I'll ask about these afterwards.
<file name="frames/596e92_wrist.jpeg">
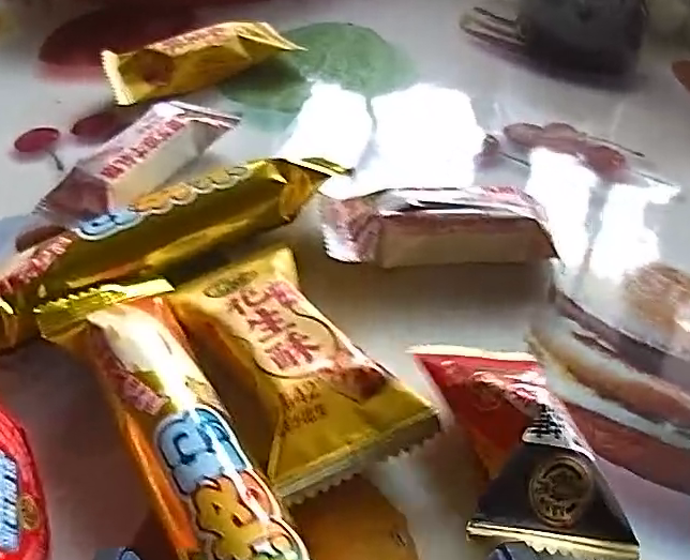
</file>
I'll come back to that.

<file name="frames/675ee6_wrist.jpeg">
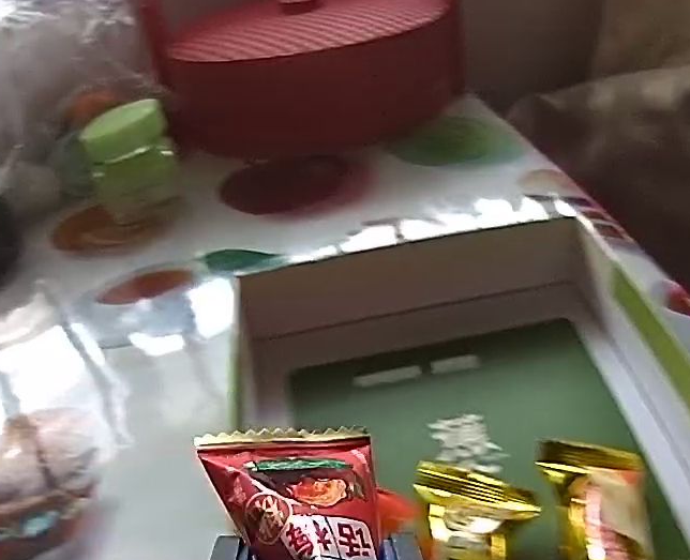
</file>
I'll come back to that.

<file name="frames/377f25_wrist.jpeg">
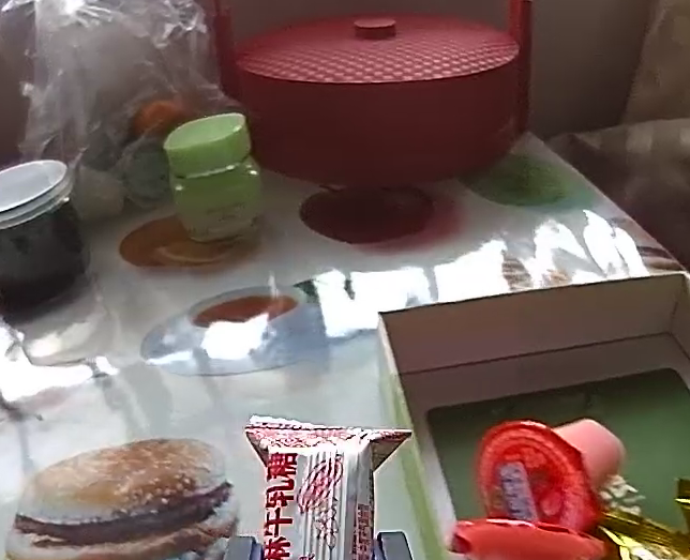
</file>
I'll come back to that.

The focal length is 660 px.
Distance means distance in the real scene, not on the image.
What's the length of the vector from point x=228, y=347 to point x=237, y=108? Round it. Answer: 21 cm
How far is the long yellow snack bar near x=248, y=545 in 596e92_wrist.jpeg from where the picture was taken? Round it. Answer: 11 cm
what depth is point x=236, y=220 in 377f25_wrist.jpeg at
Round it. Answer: 39 cm
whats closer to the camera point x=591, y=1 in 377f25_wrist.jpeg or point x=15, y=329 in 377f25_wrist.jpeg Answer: point x=15, y=329 in 377f25_wrist.jpeg
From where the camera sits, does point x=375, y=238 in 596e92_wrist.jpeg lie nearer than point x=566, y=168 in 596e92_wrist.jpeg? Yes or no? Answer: yes
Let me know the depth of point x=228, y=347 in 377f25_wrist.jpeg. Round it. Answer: 31 cm
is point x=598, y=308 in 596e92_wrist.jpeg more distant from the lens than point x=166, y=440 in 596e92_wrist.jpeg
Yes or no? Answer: yes
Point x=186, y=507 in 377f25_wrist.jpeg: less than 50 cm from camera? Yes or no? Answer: yes
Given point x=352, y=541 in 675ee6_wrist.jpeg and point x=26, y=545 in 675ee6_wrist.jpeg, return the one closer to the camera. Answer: point x=352, y=541 in 675ee6_wrist.jpeg
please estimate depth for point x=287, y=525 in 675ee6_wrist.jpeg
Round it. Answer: 11 cm
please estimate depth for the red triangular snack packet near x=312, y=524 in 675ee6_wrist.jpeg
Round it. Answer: 11 cm
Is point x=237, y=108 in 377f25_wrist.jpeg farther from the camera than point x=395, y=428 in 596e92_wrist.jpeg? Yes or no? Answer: yes
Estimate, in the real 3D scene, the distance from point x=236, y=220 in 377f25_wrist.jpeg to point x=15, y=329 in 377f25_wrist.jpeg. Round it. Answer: 14 cm
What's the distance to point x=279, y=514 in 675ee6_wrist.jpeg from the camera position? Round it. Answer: 11 cm
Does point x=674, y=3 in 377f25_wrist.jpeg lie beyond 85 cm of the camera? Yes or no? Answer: no
